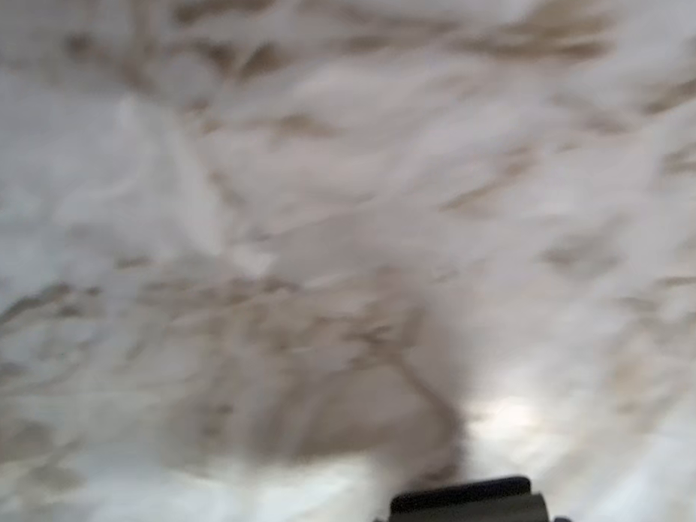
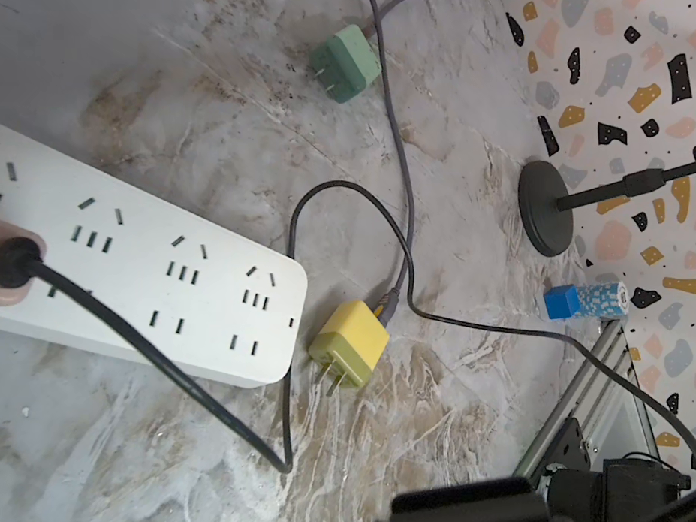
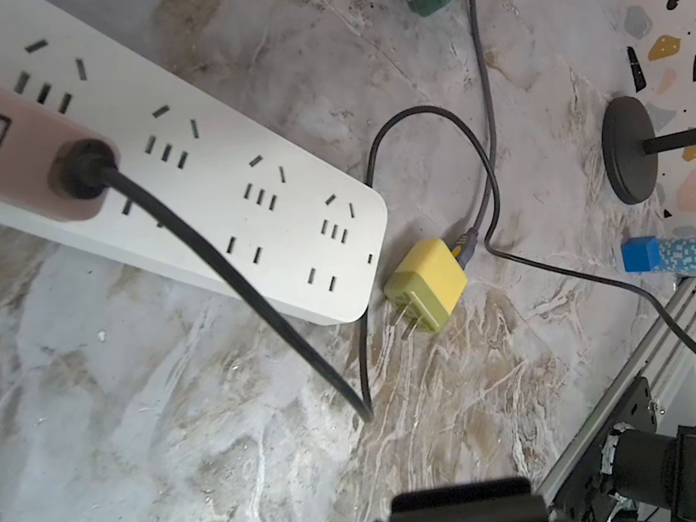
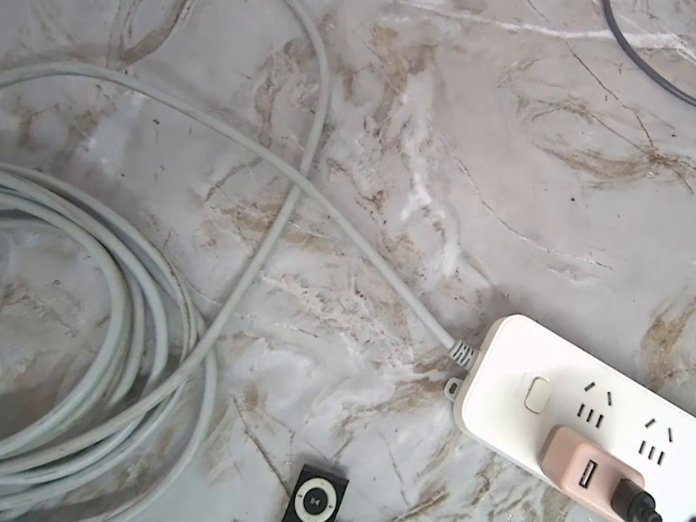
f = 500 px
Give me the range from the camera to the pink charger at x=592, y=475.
8.9 in
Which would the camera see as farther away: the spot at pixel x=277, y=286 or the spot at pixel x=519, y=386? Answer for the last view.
the spot at pixel x=277, y=286
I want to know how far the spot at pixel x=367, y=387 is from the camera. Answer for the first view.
4.3 in
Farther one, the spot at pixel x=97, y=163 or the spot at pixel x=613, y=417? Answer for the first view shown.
the spot at pixel x=613, y=417
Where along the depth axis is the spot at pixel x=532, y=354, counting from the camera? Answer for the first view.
4.3 in
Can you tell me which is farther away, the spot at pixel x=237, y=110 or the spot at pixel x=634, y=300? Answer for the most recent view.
the spot at pixel x=237, y=110
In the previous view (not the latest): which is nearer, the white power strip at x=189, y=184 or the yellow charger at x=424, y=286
the white power strip
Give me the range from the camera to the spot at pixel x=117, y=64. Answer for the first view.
3.6 in
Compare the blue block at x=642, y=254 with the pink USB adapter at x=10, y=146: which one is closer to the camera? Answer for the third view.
the pink USB adapter
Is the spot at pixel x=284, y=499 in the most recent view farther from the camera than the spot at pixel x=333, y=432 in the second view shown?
no
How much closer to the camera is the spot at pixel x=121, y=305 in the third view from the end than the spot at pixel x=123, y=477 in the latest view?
2.0 in
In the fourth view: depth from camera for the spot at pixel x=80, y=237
13.1 in
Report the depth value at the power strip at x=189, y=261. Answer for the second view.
11.6 in
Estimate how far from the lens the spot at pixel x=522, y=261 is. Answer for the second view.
22.1 in
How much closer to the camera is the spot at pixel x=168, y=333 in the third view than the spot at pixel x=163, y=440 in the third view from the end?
1.6 in
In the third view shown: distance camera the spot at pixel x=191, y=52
10.7 in
